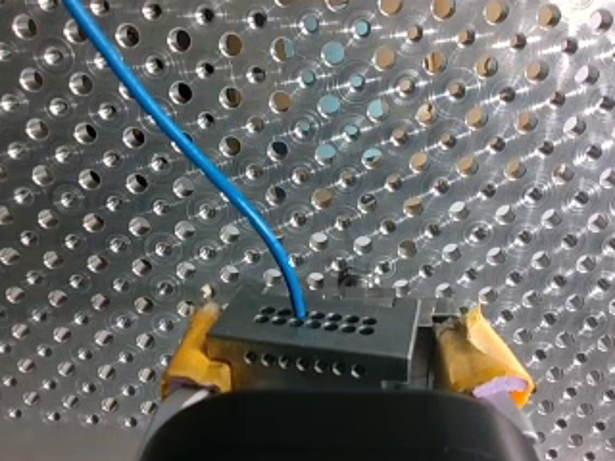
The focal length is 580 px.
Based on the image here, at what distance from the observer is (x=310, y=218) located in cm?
25.6

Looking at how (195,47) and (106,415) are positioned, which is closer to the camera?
(195,47)

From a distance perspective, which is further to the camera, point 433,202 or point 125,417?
point 125,417

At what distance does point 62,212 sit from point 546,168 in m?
0.21

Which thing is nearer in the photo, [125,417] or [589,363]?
[589,363]

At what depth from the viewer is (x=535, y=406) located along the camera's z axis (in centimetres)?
28.9

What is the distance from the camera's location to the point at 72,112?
24.5cm

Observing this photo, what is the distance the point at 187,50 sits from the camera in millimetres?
233

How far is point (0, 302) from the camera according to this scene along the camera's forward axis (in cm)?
28.2

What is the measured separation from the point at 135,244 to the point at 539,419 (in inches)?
8.59

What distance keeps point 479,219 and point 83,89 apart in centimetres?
17.5

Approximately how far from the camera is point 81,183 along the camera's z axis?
0.26 meters

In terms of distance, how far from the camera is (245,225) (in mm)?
260

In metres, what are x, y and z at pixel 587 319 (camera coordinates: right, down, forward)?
(0.132, 0.042, 0.267)

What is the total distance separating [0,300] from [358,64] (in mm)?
199

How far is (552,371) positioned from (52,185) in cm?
24.9

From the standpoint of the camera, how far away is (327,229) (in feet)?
0.85

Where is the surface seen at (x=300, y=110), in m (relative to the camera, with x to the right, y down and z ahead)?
(-0.003, -0.049, 0.239)

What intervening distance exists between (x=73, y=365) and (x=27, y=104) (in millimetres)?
129

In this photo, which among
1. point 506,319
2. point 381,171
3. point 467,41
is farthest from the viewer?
point 506,319

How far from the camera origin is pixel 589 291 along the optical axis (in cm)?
26.2

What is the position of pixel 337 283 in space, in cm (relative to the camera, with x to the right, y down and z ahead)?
(1.4, 2.5, 26.8)

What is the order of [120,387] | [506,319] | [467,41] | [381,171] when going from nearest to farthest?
1. [467,41]
2. [381,171]
3. [506,319]
4. [120,387]
